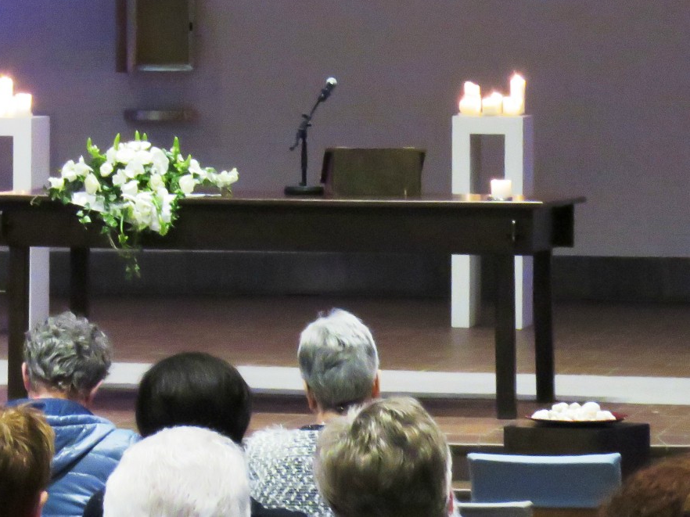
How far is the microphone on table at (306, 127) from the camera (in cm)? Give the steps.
Edge pixels: (327, 77), (312, 195)
Real span ≈ 39.0 cm
Span in the image = √((327 - 312)² + (195 - 77)²) = 119 px
Focal length ≈ 4030 px
Distance from the camera = focal length × real span / span in the image = 4030 × 39.0 / 119 = 1320.8 cm
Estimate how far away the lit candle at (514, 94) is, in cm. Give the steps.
Edge pixels: (515, 72), (514, 116)
Real span ≈ 18.7 cm
Span in the image = √((515 - 514)² + (116 - 72)²) = 44 px
Distance from the camera = focal length × real span / span in the image = 4030 × 18.7 / 44 = 1712.8 cm
